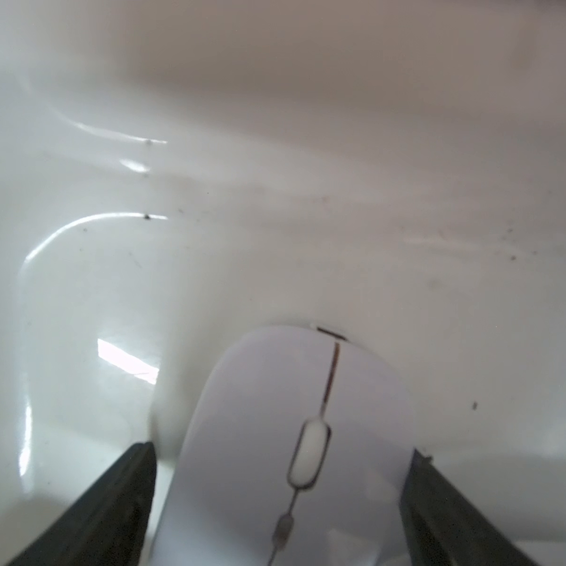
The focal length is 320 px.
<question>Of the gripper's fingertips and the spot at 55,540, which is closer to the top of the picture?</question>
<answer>the gripper's fingertips</answer>
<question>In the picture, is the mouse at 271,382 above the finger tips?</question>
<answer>yes</answer>
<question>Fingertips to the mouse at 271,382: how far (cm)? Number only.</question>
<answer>2.9</answer>
